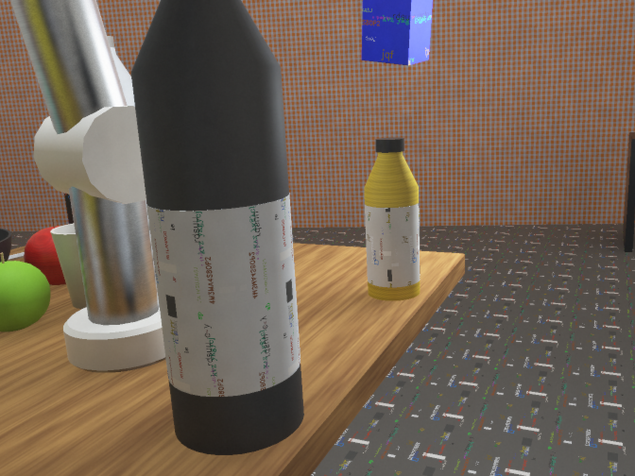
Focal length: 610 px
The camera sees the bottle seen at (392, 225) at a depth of 24.3 inches.
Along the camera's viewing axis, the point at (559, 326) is 80.9 inches out.
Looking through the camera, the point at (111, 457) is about 15.3 inches away.
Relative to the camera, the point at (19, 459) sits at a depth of 15.5 inches.
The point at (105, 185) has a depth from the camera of 18.7 inches.
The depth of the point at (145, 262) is 20.6 inches.
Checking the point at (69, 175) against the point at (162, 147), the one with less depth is the point at (162, 147).
